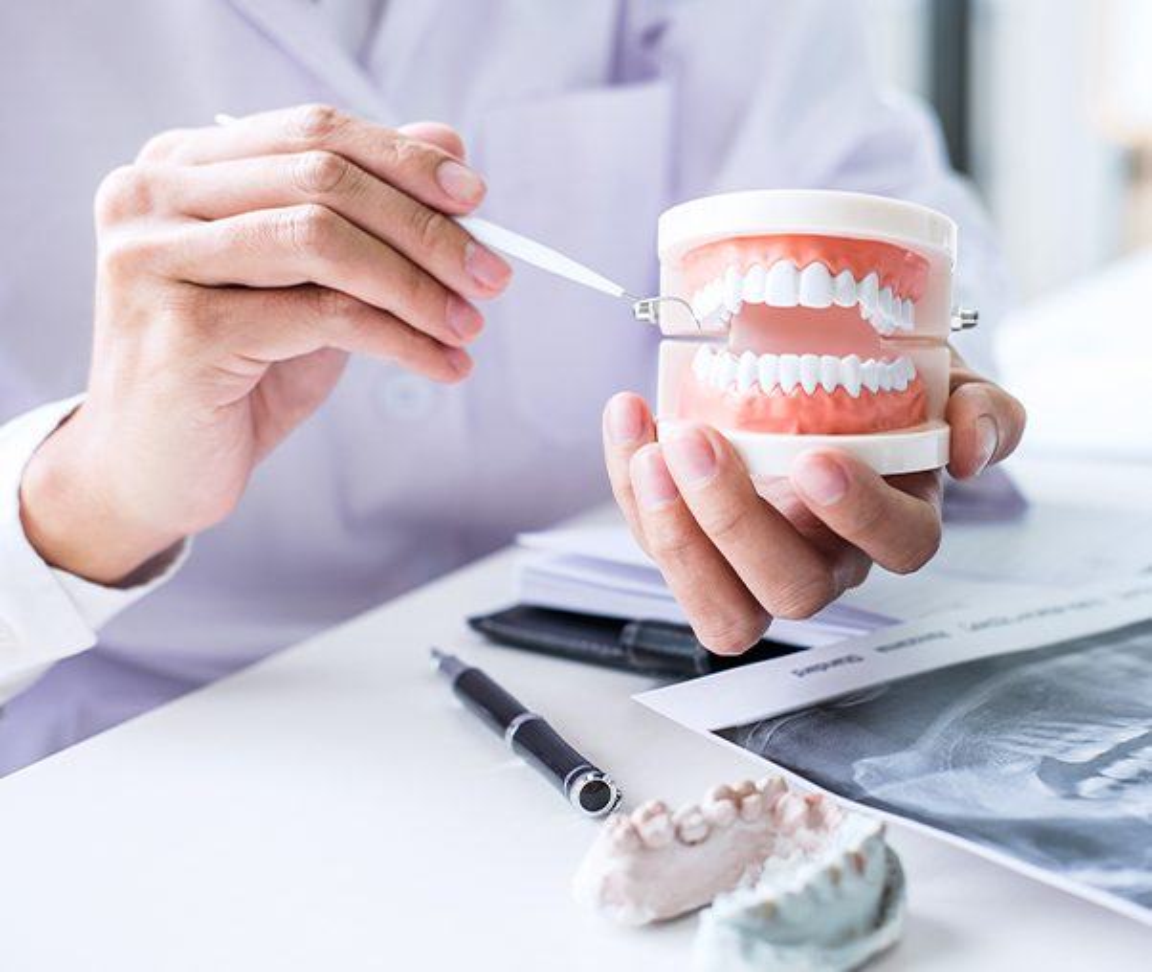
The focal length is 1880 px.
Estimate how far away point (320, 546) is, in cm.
77.3
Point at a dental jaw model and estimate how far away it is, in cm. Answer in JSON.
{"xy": [808, 324], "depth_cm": 54.6}
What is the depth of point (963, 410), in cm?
54.0
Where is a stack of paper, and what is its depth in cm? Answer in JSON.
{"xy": [640, 584], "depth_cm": 59.4}
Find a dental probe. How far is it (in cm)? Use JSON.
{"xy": [553, 261], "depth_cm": 54.0}
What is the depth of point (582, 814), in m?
0.48
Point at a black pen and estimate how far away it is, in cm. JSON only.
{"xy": [531, 737], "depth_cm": 50.5}
